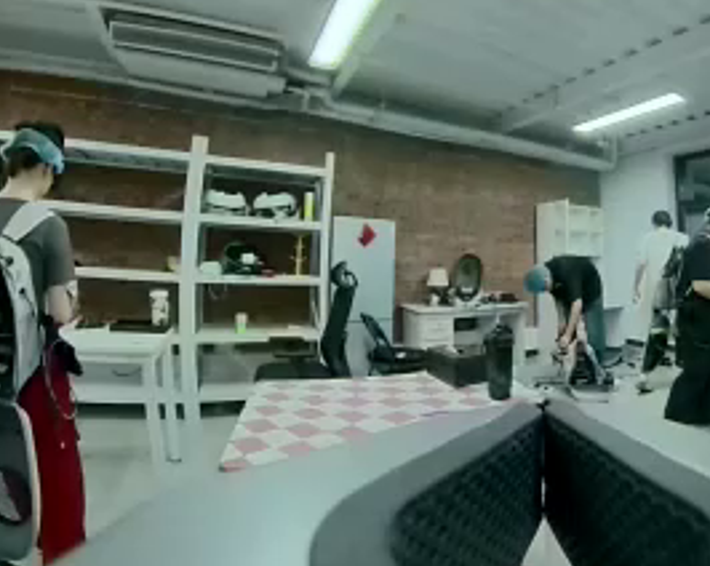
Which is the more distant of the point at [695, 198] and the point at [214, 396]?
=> the point at [695, 198]
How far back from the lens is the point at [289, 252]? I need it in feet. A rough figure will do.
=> 13 ft
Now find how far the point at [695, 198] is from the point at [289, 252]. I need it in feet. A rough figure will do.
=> 16 ft
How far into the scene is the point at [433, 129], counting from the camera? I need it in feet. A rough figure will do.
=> 13 ft
